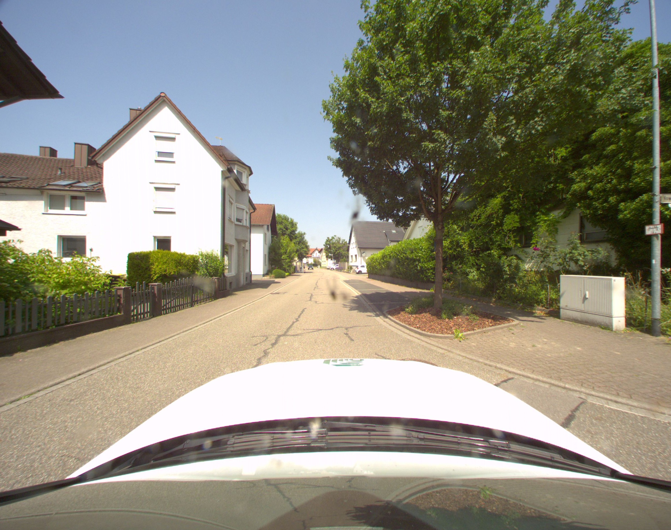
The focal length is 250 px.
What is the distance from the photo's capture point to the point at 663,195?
5156 millimetres

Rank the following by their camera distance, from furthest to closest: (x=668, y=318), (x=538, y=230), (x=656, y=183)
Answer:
(x=538, y=230) > (x=656, y=183) > (x=668, y=318)

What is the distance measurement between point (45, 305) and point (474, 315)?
9.75 m

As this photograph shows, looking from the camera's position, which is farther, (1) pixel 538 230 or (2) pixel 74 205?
(2) pixel 74 205

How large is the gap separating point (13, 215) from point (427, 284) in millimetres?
20905

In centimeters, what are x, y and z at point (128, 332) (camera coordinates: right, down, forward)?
(-500, 160, 592)

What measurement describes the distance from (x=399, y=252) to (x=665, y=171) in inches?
480

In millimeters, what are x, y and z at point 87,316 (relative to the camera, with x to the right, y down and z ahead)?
(-5821, 1216, 5795)

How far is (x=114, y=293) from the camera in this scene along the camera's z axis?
6.57m

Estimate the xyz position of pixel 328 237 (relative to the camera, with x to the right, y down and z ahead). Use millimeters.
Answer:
(-3820, -7995, 79818)

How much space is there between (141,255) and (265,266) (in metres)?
21.7

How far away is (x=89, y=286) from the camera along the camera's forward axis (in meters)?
6.04

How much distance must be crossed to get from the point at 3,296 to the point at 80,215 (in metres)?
10.7

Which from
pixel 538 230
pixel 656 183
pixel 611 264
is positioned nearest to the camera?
pixel 656 183

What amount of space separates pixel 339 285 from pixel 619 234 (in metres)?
14.9

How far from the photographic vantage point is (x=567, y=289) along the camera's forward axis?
646 centimetres

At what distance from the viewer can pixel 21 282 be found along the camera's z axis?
476cm

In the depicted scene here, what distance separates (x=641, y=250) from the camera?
6.65m

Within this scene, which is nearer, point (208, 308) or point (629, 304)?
point (629, 304)

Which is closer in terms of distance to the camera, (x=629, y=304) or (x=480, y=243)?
(x=629, y=304)

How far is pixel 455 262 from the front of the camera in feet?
42.0

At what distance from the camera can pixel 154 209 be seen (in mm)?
12573

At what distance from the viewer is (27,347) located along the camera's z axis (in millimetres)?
4528
